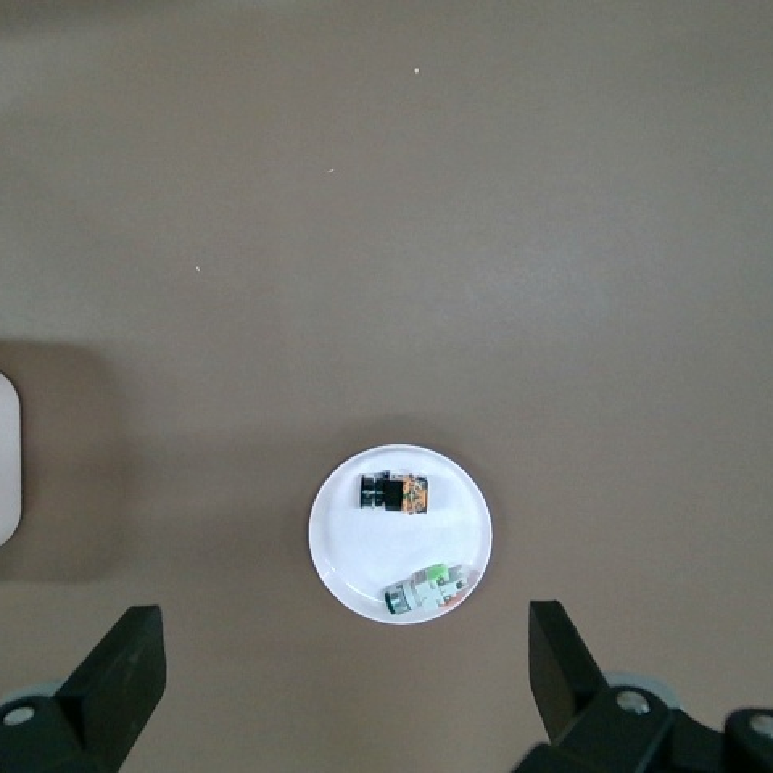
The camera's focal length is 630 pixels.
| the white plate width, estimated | 18.6 centimetres. |
